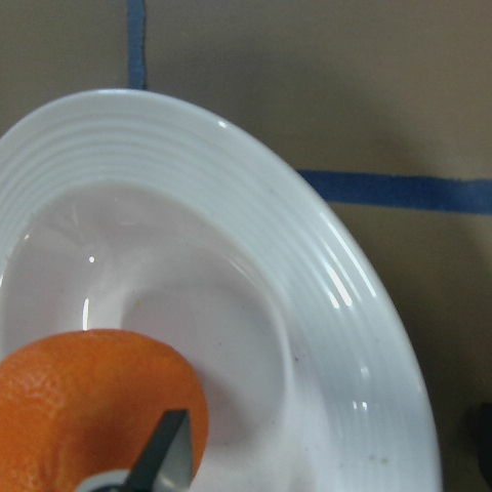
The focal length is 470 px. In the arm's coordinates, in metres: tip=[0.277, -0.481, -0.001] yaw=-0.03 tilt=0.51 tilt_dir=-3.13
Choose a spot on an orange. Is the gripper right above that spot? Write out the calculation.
Orange: pixel (68, 410)
Spot straight below the gripper: (333, 420)
Offset right in the picture ≈ -0.057 m
Offset up in the picture ≈ 0.015 m
Picture right, in the arm's axes = (cos(yaw), sin(yaw)) = (cos(-0.03), sin(-0.03)) = (1.000, -0.030)
Picture up, in the arm's axes = (-sin(yaw), cos(yaw)) = (0.030, 1.000)
Move = offset right * picture right + offset up * picture up = -0.057 * (1.000, -0.030) + 0.015 * (0.030, 1.000) = (-0.057, 0.017) m
New position = tip + move = (0.277, -0.481) + (-0.057, 0.017) = (0.220, -0.464) m
Length of the move = sqrt((-0.057)^2 + 0.017^2) = 0.059 m
Lined up (within 0.02 m)? 0.059 >= 0.02, so no
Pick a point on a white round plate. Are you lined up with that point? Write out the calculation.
White round plate: pixel (125, 209)
Spot straight below the gripper: (333, 420)
Offset right in the picture ≈ -0.072 m
Offset up in the picture ≈ 0.072 m
Picture right, in the arm's axes = (cos(yaw), sin(yaw)) = (cos(-0.03), sin(-0.03)) = (1.000, -0.030)
Picture up, in the arm's axes = (-sin(yaw), cos(yaw)) = (0.030, 1.000)
Move = offset right * picture right + offset up * picture up = -0.072 * (1.000, -0.030) + 0.072 * (0.030, 1.000) = (-0.070, 0.074) m
New position = tip + move = (0.277, -0.481) + (-0.070, 0.074) = (0.207, -0.407) m
Length of the move = sqrt((-0.070)^2 + 0.074^2) = 0.102 m
Lined up (within 0.02 m)? 0.102 >= 0.02, so no
